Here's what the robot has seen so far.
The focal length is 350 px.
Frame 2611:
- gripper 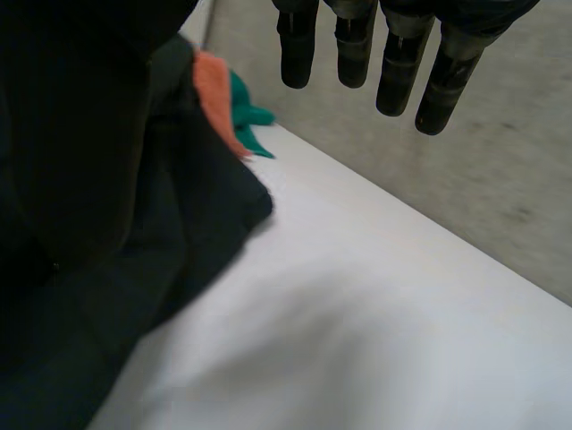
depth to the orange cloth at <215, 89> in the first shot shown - 50 cm.
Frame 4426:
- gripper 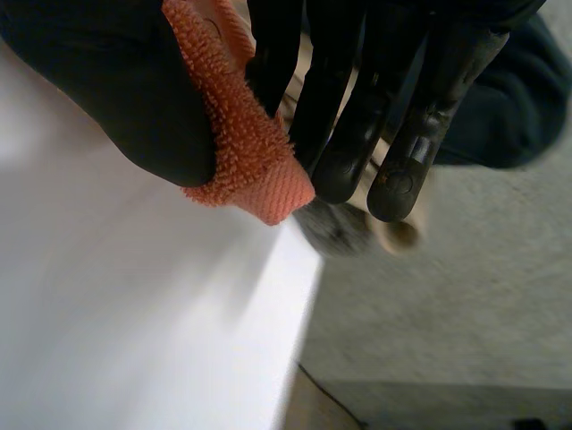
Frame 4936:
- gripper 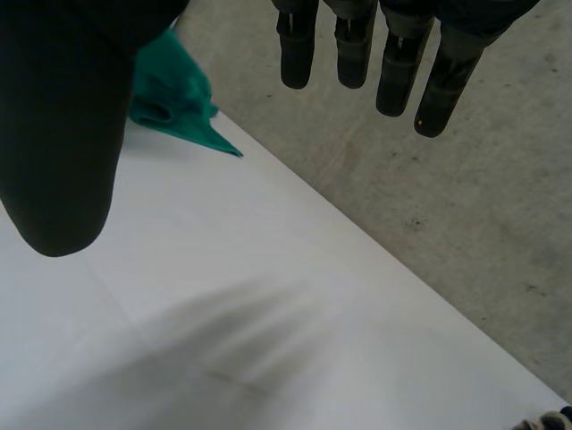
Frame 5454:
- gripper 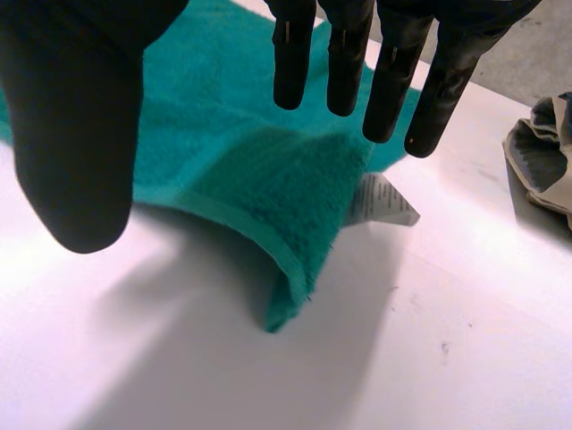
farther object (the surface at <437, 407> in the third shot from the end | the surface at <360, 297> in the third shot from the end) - The surface at <437, 407> in the third shot from the end.
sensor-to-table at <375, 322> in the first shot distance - 28 cm.
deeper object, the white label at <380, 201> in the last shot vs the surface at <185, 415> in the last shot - The white label at <380, 201> in the last shot.
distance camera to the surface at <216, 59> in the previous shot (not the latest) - 87 cm.
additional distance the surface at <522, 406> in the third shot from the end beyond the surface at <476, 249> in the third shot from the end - 24 cm.
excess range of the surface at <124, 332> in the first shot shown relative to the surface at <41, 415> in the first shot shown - 4 cm.
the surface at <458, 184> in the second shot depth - 68 cm.
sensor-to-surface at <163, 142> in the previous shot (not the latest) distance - 48 cm.
